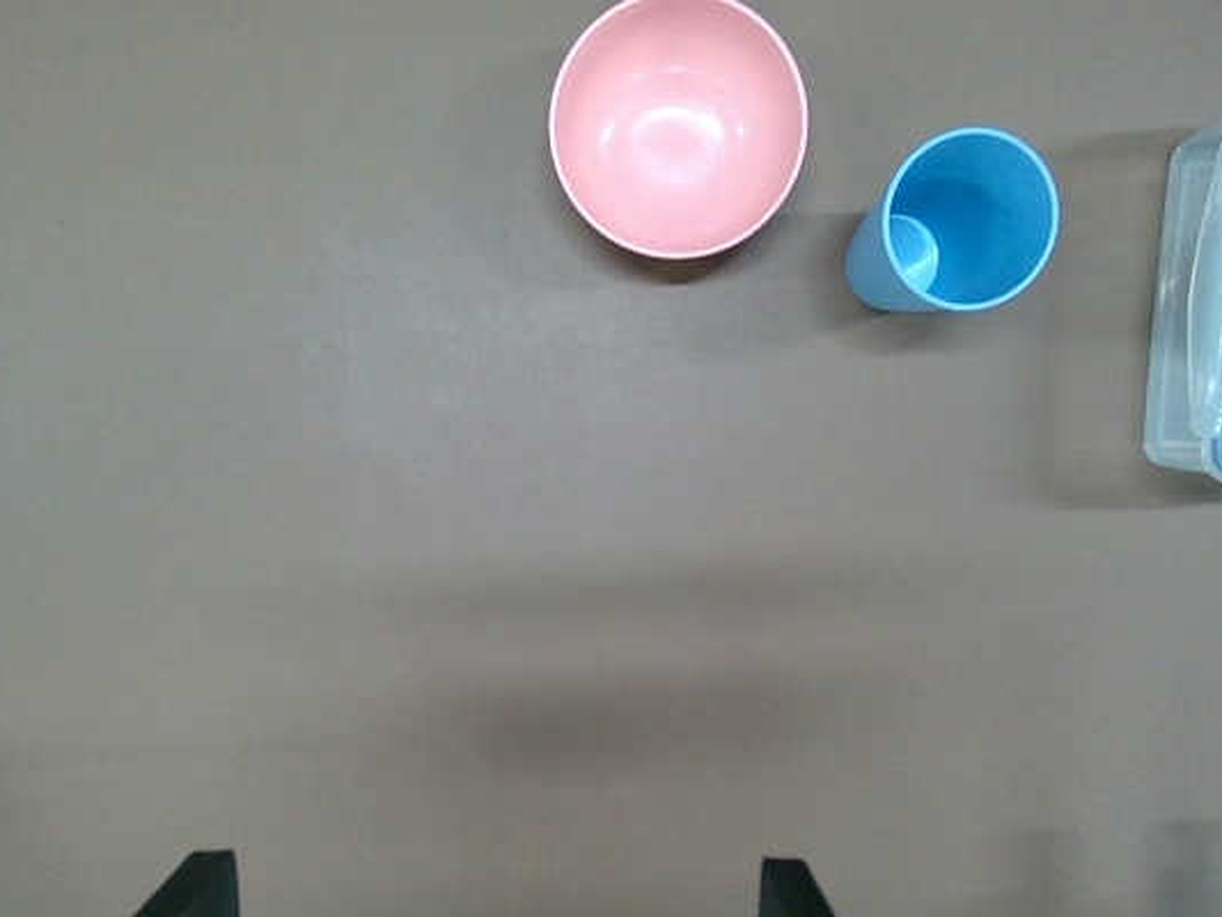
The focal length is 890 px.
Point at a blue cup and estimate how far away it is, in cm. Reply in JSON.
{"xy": [961, 218], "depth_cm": 48.5}
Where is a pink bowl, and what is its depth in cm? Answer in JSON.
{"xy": [679, 127], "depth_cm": 50.0}
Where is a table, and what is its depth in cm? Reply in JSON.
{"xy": [494, 897], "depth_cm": 57.4}
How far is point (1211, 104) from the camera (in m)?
0.509
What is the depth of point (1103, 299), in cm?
52.4
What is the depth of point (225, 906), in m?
0.147
